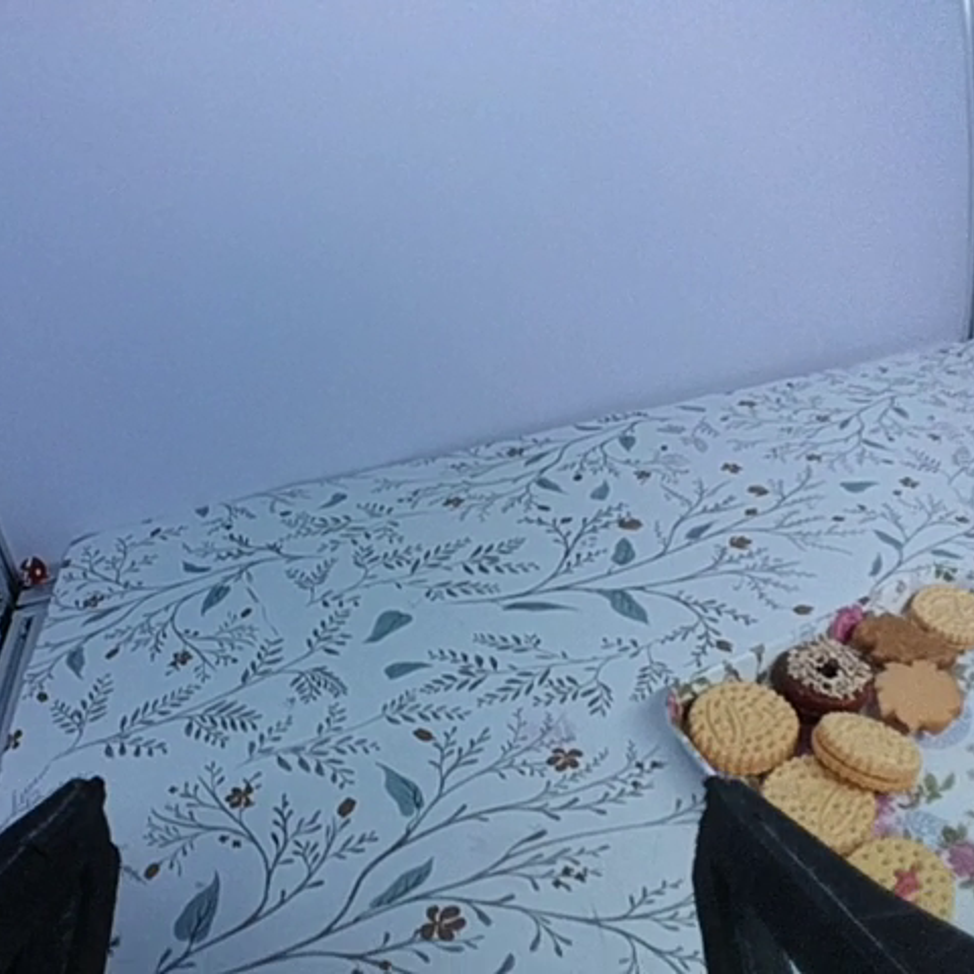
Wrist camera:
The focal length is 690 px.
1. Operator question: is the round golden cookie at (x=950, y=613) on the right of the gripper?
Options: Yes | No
Yes
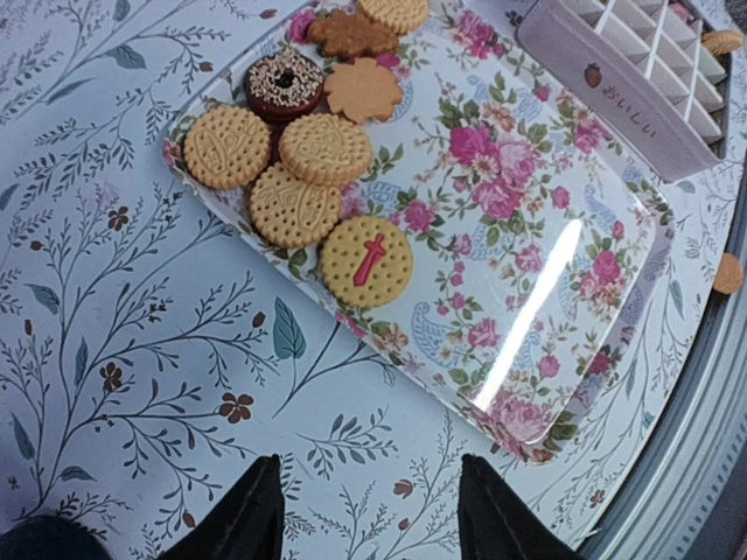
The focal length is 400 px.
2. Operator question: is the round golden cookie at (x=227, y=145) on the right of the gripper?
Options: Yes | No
No
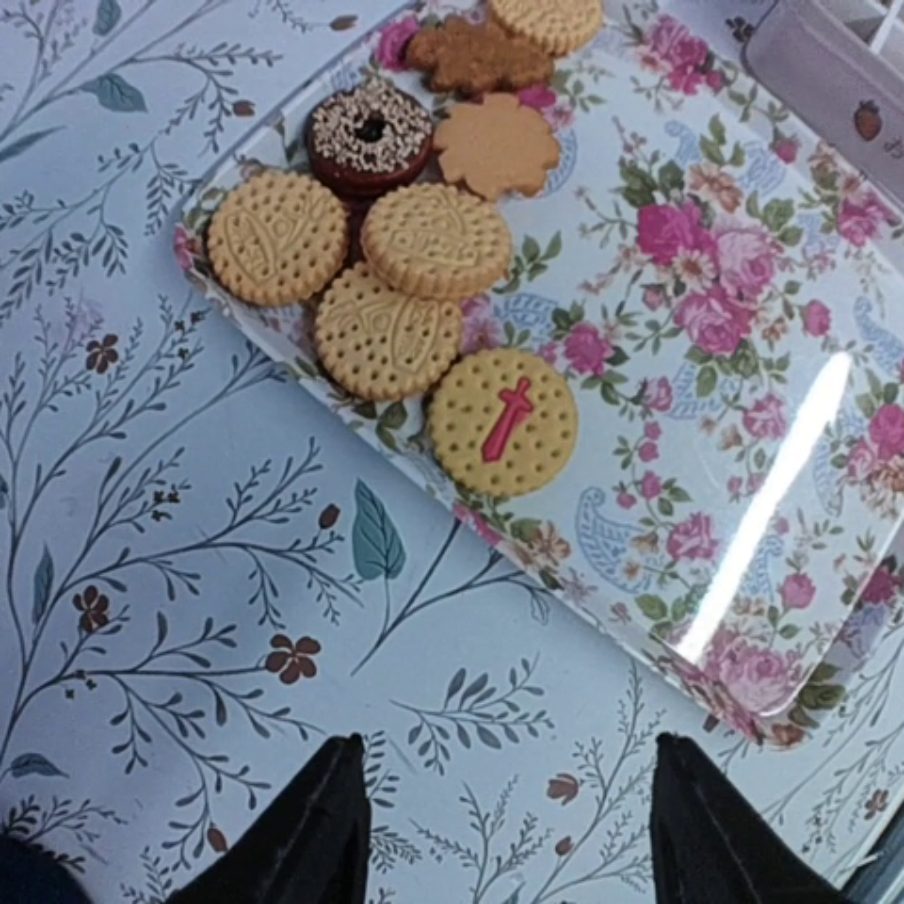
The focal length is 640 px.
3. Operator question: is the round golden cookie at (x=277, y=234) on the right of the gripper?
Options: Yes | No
No
